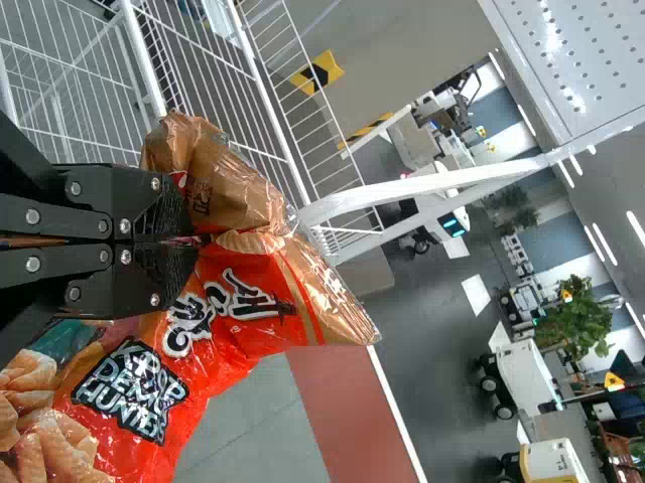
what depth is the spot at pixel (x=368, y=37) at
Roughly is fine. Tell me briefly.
Somewhere near 169 cm.

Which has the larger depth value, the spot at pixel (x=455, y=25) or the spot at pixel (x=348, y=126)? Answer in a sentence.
The spot at pixel (x=348, y=126), it's more distant.

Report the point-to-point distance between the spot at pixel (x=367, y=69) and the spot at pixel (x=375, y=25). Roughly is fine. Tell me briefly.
Best guess: 25 cm.

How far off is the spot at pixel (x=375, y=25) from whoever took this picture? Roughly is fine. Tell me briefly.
Depth: 167 cm.

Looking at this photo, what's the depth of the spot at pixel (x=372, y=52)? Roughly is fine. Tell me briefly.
178 cm or so.

